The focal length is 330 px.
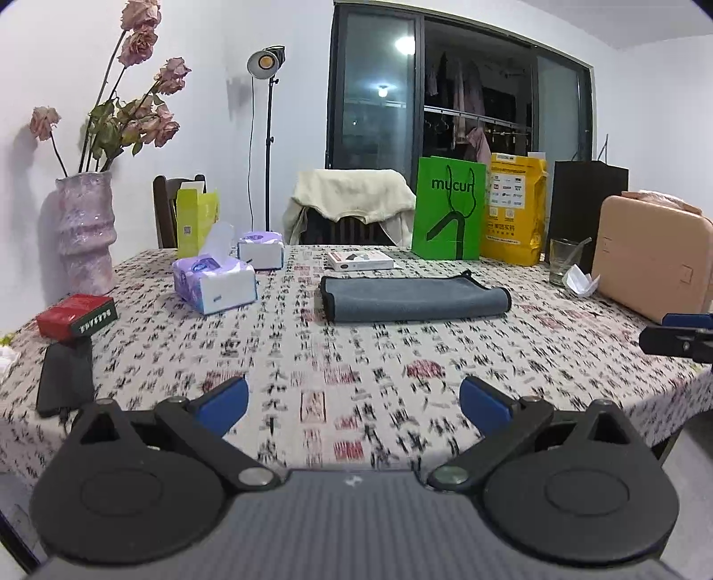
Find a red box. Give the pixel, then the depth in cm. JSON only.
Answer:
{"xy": [76, 315], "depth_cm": 34.3}

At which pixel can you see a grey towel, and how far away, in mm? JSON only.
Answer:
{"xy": [415, 299], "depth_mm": 478}

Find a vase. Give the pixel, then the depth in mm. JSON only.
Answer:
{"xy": [85, 232], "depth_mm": 446}

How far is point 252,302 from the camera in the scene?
0.51 m

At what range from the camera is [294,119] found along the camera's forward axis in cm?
188.1

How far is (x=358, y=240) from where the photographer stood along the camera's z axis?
1684mm

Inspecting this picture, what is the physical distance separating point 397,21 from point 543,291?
2322 mm

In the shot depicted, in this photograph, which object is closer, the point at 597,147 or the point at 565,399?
the point at 565,399

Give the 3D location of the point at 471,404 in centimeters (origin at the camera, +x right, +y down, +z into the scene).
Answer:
(4.7, 4.3, 12.3)

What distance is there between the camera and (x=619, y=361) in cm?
35.1

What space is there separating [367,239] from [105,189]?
1333 millimetres

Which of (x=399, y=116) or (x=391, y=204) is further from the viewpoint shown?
(x=399, y=116)

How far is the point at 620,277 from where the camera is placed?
54.6 centimetres

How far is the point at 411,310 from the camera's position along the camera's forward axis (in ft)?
1.52

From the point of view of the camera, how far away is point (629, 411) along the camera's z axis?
0.862 ft

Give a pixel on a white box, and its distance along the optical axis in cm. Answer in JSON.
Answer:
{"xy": [360, 261], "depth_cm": 70.9}

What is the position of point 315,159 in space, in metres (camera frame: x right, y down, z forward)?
(-0.251, -0.891, 2.017)

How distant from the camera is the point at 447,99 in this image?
118.19 inches

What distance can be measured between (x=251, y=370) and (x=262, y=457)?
0.13 metres

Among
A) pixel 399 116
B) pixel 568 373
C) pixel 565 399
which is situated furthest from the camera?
pixel 399 116

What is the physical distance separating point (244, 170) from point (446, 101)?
8.006 ft
